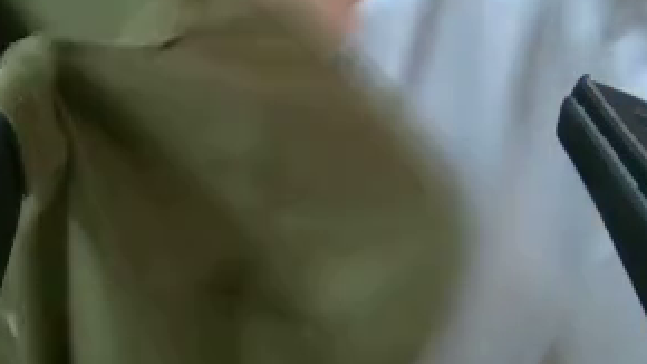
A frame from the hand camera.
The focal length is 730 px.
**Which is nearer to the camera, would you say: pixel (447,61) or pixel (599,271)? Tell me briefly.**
Pixel (447,61) is closest.

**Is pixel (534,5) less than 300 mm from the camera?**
no

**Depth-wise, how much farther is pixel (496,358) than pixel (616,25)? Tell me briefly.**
Around 206 mm deeper.

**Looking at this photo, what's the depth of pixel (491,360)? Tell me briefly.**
Pixel (491,360) sits about 657 mm away.

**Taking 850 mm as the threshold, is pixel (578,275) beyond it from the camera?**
no

